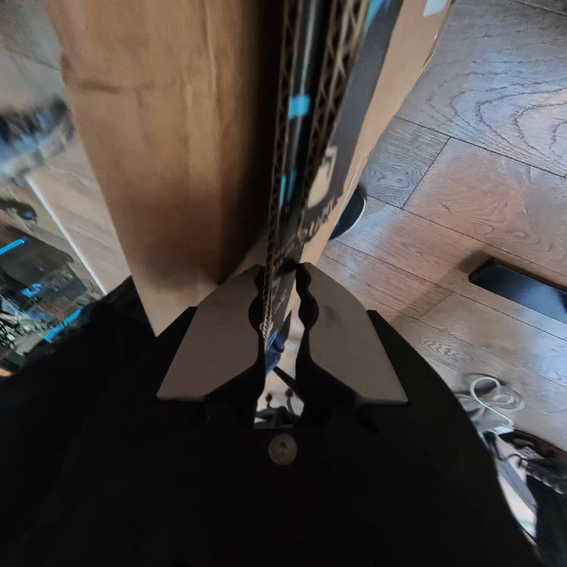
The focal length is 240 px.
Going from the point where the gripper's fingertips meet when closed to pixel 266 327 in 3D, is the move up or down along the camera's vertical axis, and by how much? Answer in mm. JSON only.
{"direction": "down", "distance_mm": 35}

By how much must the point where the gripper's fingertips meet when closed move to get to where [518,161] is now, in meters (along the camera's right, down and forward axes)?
(0.441, -0.220, 0.303)

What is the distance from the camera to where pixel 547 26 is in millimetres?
339

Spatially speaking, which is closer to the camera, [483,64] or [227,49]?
[227,49]

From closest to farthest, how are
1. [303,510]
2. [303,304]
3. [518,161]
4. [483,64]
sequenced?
[303,510], [303,304], [483,64], [518,161]

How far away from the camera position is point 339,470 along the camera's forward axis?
0.047 metres

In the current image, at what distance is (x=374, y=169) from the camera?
0.549 m

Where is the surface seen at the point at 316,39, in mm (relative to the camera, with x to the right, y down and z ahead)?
(6, -48, 47)

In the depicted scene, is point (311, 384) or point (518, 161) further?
point (518, 161)

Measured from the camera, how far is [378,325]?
8.7 centimetres

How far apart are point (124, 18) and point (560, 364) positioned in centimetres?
113.2

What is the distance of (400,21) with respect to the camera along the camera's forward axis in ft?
0.273

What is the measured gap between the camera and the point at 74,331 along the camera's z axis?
386 millimetres

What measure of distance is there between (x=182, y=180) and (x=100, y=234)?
1.577 metres

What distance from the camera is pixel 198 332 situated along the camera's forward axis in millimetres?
82

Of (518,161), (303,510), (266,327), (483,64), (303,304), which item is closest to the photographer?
(303,510)

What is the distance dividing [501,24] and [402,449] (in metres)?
0.596

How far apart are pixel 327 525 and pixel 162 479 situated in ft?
0.101

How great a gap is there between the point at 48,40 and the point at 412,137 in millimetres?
979

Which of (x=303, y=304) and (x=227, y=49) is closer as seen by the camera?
(x=227, y=49)

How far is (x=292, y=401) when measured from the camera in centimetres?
174.7

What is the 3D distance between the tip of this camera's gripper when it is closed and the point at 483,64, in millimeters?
531

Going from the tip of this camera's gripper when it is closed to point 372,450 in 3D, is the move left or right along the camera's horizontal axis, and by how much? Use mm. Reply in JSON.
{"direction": "right", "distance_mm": 19}

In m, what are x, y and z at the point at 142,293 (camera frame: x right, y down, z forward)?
(-0.057, 0.004, 0.096)

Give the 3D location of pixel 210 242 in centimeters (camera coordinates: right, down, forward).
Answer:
(-2.7, -1.6, 8.9)

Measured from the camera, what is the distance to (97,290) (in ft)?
6.508

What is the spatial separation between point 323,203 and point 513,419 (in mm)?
1438
